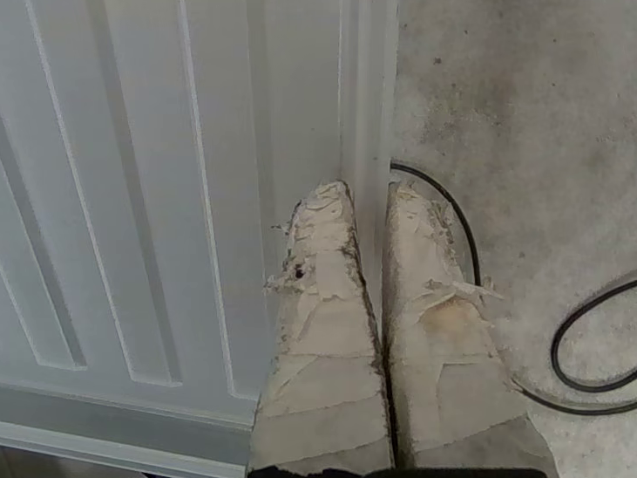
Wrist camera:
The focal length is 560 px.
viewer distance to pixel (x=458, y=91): 58 centimetres
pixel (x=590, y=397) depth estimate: 58 centimetres
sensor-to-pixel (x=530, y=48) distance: 57 centimetres
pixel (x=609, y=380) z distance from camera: 57 centimetres
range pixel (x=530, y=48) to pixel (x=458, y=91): 8 centimetres
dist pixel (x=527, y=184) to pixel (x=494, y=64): 13 centimetres
